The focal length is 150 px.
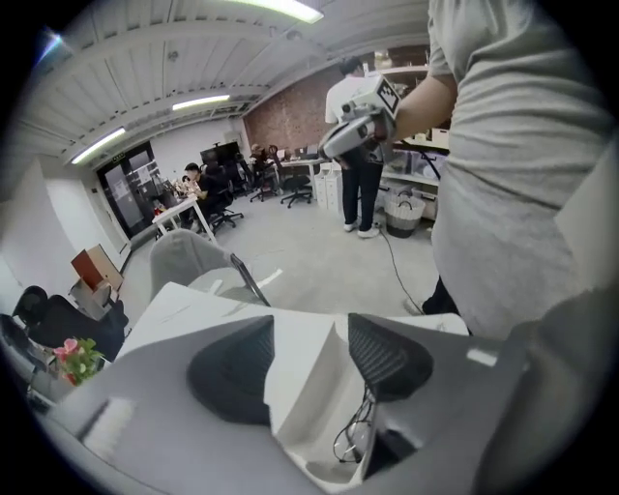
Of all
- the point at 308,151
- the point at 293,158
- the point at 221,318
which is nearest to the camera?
the point at 221,318

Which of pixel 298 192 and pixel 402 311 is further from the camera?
pixel 298 192

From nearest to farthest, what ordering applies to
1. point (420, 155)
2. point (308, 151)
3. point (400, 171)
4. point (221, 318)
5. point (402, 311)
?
point (221, 318) < point (402, 311) < point (420, 155) < point (400, 171) < point (308, 151)

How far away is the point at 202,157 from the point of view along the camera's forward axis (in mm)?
3399

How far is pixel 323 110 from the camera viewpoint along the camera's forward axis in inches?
89.06

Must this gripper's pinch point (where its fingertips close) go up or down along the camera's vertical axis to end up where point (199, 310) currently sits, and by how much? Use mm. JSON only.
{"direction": "down", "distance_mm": 86}

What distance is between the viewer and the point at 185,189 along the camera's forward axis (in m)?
2.12

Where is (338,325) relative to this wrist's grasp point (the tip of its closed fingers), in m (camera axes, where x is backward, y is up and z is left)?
(-0.096, -0.071, -0.029)

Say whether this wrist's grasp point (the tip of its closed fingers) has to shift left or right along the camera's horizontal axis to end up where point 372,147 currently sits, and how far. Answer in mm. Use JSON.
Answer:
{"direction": "right", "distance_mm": 109}

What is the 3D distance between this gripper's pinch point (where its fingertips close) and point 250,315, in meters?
0.19

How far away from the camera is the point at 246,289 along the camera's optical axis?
0.69 metres

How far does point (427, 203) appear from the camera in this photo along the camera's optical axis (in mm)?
1436

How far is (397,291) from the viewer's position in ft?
3.54

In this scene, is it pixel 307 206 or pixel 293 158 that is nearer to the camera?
pixel 307 206

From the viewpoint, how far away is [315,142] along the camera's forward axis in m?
2.81

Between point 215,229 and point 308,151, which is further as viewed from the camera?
point 308,151

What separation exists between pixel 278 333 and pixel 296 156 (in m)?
3.86

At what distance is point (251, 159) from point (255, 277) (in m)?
3.03

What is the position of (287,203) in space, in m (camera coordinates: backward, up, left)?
(-2.938, 0.853, 0.536)

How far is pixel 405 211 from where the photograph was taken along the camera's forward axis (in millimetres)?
1311

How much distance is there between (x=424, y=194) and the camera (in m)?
1.41

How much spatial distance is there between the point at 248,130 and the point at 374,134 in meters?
5.75

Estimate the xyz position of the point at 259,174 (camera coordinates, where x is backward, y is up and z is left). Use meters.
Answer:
(-2.986, 1.577, 1.210)

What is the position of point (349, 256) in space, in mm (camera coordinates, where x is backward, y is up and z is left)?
(-1482, -126, -373)

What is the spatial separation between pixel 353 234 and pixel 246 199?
10.753 feet

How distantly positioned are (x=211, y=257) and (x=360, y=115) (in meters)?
0.80

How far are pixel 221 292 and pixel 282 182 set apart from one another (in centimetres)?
221.1
